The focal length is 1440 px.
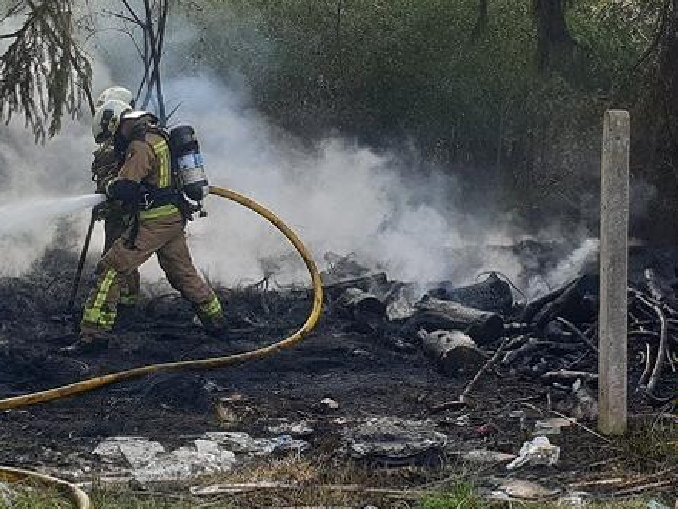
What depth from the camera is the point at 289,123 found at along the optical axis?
17468 mm

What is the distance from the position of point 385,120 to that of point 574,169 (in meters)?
2.30

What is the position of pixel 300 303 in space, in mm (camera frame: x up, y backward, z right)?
(-404, -11918, -320)

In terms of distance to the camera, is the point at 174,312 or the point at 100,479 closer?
the point at 100,479

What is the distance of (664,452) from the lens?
23.0 feet

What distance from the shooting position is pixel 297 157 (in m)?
16.7

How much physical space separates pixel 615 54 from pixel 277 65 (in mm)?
4340

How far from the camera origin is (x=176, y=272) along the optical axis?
1046 cm

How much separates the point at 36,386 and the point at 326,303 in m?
3.37

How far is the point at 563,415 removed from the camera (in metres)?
8.01

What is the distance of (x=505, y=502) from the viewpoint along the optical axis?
610 centimetres

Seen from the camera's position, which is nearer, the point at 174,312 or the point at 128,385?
the point at 128,385

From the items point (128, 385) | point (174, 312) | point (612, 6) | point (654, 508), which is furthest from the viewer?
point (612, 6)

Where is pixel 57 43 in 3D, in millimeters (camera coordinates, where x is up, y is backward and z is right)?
(918, -6229, -1227)

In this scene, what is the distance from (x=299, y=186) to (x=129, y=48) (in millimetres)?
3448

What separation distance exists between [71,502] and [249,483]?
2.78ft

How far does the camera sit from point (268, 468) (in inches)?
266

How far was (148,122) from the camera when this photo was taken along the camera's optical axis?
1017 centimetres

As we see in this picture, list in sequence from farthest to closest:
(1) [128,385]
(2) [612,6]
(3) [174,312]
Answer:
(2) [612,6], (3) [174,312], (1) [128,385]

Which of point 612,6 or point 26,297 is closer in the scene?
point 26,297

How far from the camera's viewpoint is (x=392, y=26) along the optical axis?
17.1 metres

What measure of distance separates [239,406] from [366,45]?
9.48 m

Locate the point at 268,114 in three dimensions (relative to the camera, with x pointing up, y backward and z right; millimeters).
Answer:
(1709, -17550, -866)
